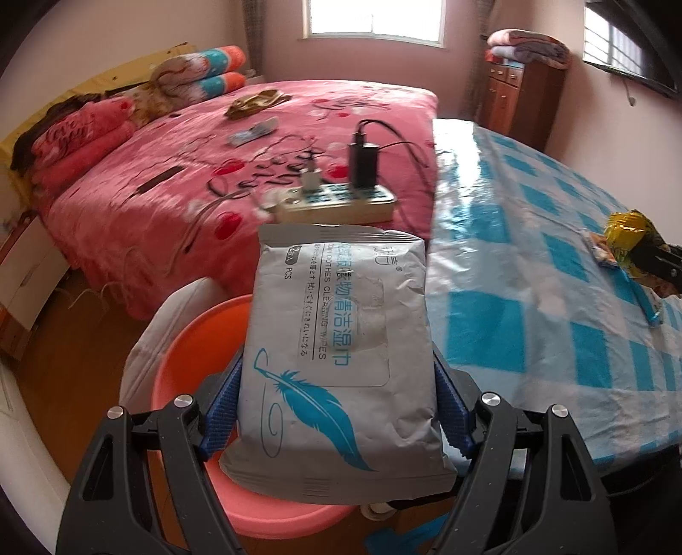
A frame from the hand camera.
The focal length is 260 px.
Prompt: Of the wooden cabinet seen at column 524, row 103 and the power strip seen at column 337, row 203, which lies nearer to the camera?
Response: power strip

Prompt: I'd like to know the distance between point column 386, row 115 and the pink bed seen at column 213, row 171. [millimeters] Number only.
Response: 555

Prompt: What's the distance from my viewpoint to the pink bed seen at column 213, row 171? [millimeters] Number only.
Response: 523

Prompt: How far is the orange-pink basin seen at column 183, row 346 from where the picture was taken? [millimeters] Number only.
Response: 215

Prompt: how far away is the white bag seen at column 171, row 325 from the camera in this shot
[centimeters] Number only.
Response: 27.3

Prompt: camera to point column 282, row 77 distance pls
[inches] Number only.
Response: 87.5

